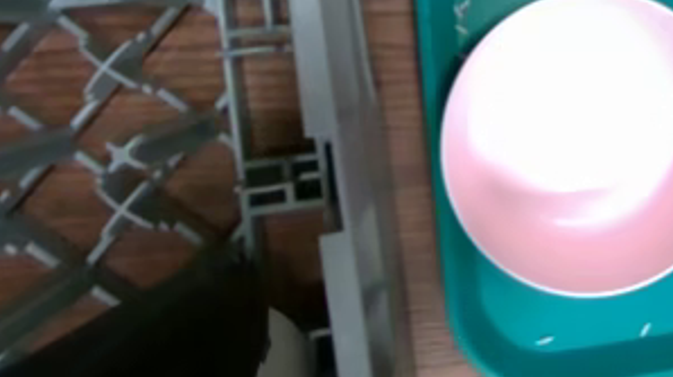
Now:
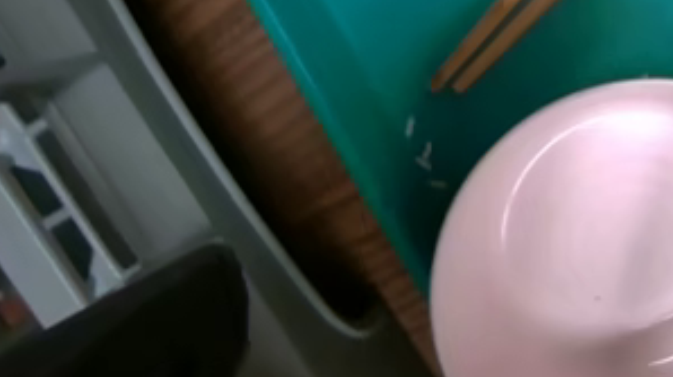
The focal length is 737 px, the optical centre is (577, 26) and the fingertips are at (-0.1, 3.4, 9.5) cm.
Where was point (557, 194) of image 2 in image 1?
[541, 71]
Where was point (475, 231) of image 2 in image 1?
[476, 73]
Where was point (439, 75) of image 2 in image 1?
out of view
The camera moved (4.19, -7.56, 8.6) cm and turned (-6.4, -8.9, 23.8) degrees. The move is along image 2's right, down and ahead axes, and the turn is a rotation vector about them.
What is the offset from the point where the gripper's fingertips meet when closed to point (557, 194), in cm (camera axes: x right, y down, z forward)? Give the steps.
Same point in image 1: (541, 71)
Lens distortion: small
Corrected for the turn = (541, 71) rotated by (6.4, 8.9, -23.8) degrees = (657, -22)
Parallax in y = -22 - 194 = -216 px
Pixels from centre = -22 - 26 = -48 px
Depth = (focal length × move down - pixels from centre × move ahead) / parallax = (737 × (-7.56) - (-48) × 8.6) / (-216) = (-5571.72 - (-412.8)) / (-216) = -5158.92 / (-216) = 23.9 cm
Right of the camera = (x - centre x) × depth / focal length = (557 - 577) × 23.9 / 737 = -0.6 cm
Down from the camera = (y - centre y) × depth / focal length = (194 - 26) × 23.9 / 737 = 5.4 cm
From the fingertips = (right, down, depth) - fingertips = (-0.6, 5.4, 23.9) - (-0.1, 3.4, 9.5) = (-0.5, 2.0, 14.4) cm
Would closing now pinch that exact spot? no
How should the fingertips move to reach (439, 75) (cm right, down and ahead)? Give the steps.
Same point in image 1: out of view, so can't triangulate
Depth ≈ 23.1 cm
Right of the camera = (x - centre x) × depth / focal length = (439 - 577) × 23.1 / 737 = -4.3 cm
Down from the camera = (y - centre y) × depth / focal length = (75 - 26) × 23.1 / 737 = 1.5 cm
From the fingertips = (right, down, depth) - fingertips = (-4.3, 1.5, 23.1) - (-0.1, 3.4, 9.5) = (-4.2, -1.9, 13.6) cm
Would closing now pinch that exact spot? no
